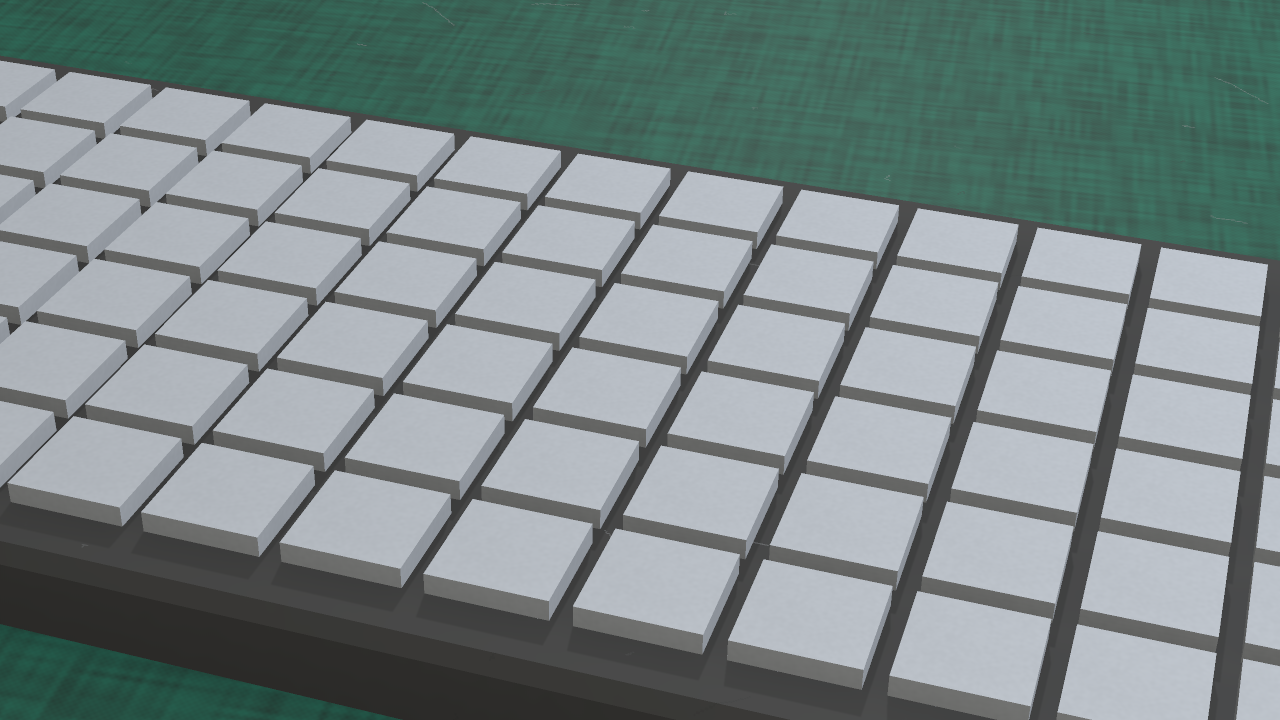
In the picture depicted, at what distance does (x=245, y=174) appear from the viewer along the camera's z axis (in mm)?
336

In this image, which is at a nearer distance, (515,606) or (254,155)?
(515,606)

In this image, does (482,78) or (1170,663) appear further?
(482,78)

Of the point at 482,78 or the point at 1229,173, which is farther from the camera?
the point at 482,78

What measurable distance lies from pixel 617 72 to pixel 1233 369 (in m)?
0.160

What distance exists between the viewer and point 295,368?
0.290 metres

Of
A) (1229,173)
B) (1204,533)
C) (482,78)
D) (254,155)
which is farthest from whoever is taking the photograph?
(482,78)

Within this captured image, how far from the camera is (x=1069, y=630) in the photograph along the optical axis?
248 mm

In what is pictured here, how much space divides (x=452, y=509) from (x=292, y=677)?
30 millimetres

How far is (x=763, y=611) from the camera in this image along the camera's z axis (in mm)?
245

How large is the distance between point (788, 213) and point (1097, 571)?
9.5 cm

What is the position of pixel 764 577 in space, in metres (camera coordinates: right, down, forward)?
(0.015, 0.026, 0.251)

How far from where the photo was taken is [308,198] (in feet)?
1.082

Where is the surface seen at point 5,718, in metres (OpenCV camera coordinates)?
(-0.077, 0.043, 0.253)

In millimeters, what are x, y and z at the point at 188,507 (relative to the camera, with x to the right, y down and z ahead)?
(-56, 18, 261)

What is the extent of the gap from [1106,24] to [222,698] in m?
0.258

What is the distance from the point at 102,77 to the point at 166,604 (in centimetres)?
14.3

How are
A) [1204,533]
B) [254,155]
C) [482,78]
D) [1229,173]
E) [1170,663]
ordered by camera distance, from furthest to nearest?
1. [482,78]
2. [1229,173]
3. [254,155]
4. [1204,533]
5. [1170,663]

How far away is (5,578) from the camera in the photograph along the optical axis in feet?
0.852

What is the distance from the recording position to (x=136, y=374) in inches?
11.27

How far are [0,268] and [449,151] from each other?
0.077m

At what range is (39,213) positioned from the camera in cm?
32.4

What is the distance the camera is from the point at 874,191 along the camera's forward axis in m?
0.371
